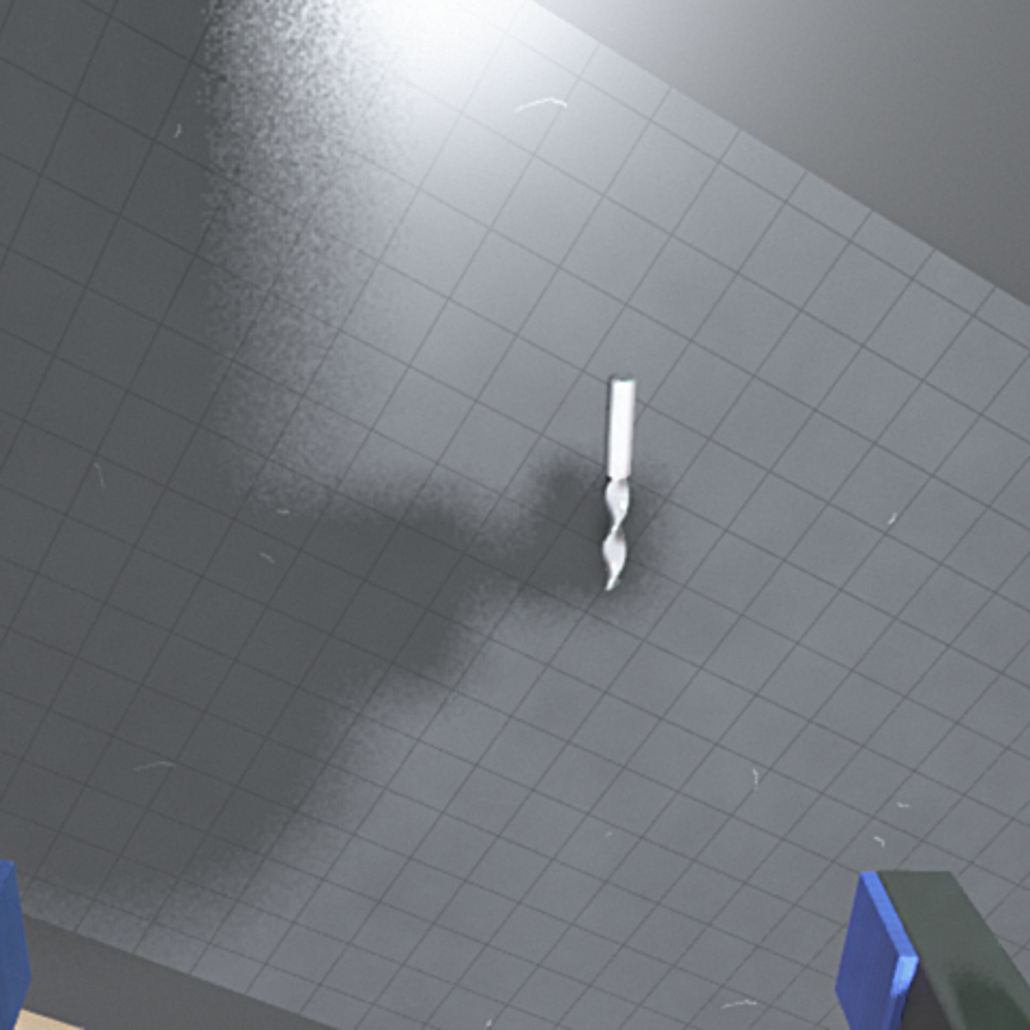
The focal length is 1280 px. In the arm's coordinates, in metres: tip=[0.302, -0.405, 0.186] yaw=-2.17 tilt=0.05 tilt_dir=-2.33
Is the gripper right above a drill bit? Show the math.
Drill bit: pixel (619, 471)
Where the gripper would land: (374, 333)
Error right in the picture: about 0.075 m
Error up in the picture: about -0.043 m
Picture right, in the arm's axes = (cos(yaw), sin(yaw)) = (cos(-2.17), sin(-2.17)) = (-0.564, -0.826)
Picture up, in the arm's axes = (-sin(yaw), cos(yaw)) = (0.826, -0.564)
Move = error right * picture right + error up * picture up = 0.075 * (-0.564, -0.826) + (-0.043) * (0.826, -0.564) = (-0.078, -0.038) m
Target = tip + move = (0.302, -0.405) + (-0.078, -0.038) = (0.224, -0.443) m
Distance to move = sqrt((-0.078)^2 + (-0.038)^2) = 0.087 m
Lined up (within 0.02 m)? 0.087 >= 0.02, so no
